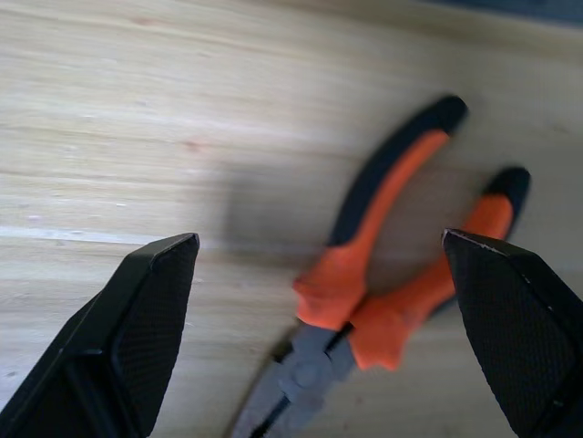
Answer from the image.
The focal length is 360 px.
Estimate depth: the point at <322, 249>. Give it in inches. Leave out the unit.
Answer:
5.1
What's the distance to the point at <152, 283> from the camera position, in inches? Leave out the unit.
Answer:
2.7
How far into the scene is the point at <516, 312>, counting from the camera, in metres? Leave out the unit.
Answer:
0.070
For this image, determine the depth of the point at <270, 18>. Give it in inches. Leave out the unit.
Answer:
5.1
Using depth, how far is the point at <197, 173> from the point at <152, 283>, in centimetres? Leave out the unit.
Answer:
5.9
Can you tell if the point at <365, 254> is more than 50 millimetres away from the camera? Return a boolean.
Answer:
True
